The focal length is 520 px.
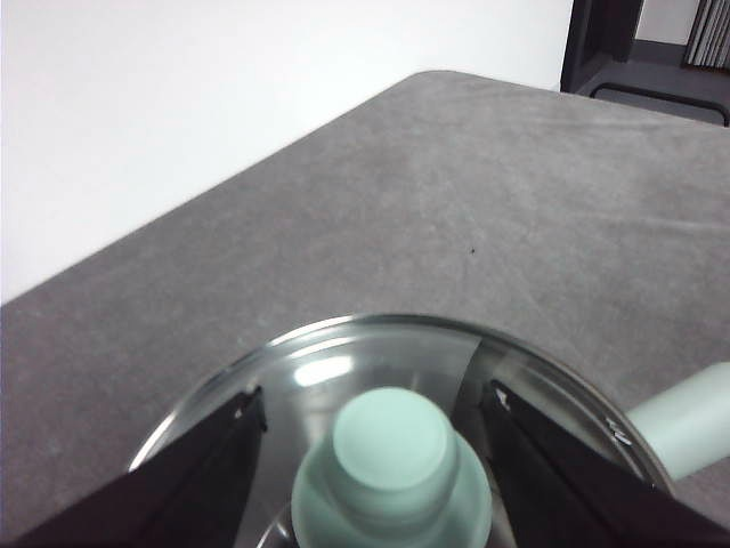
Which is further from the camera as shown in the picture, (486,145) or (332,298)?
(486,145)

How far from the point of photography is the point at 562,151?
1.920 feet

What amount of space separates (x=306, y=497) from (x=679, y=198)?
1.659 feet

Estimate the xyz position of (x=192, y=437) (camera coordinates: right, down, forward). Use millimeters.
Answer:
(-33, 30, 95)

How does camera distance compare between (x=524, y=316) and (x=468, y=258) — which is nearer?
(x=524, y=316)

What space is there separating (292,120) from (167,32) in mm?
186

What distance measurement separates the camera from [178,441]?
3.72 inches

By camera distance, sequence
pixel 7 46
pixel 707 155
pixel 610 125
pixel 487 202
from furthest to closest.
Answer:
1. pixel 610 125
2. pixel 707 155
3. pixel 487 202
4. pixel 7 46

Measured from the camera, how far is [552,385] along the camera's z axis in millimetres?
185

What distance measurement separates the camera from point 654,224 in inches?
18.67

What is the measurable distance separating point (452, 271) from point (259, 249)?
0.177 metres

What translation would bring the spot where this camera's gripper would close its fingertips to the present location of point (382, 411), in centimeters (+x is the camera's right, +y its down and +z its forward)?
(0.1, 0.3, 0.0)

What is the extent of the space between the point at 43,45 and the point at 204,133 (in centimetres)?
16.4

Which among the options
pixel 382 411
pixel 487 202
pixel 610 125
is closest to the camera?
pixel 382 411

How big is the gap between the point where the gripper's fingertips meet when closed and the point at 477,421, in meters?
0.083

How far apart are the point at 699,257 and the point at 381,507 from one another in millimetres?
428

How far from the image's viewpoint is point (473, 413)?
19.4cm

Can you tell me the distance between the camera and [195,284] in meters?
0.442

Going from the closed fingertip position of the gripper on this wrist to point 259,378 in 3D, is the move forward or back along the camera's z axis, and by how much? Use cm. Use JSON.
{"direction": "forward", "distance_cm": 6.9}

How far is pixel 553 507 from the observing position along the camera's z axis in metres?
0.083

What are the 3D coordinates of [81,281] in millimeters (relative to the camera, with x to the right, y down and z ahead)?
(-253, 6, 452)

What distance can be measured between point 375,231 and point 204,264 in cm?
15.8

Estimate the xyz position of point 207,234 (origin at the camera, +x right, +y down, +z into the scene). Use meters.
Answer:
(-0.159, -0.038, 0.497)

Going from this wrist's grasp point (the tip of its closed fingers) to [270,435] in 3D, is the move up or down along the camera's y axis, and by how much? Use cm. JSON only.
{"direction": "down", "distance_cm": 2.9}

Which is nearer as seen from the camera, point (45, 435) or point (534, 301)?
point (45, 435)

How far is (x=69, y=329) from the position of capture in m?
0.409

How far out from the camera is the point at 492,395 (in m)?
0.110
